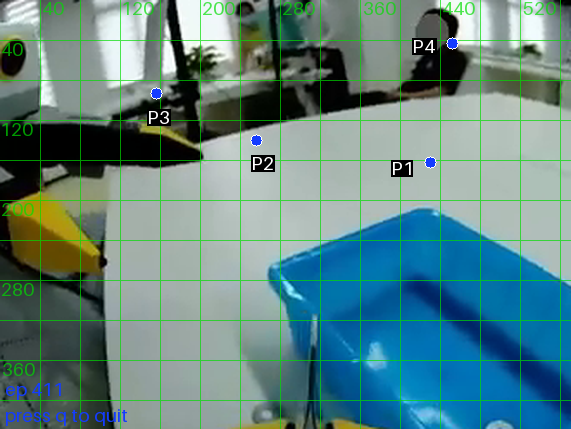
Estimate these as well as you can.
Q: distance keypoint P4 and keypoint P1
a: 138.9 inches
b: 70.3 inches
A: b
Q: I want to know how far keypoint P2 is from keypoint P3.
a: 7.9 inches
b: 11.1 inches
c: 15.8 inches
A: b
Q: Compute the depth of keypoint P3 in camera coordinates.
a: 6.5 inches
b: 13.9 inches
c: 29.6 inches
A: c
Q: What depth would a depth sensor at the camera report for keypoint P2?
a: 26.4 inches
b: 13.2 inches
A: a
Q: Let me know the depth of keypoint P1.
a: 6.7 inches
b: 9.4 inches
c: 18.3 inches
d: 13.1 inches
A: c
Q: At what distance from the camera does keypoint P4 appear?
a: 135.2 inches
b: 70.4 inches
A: b
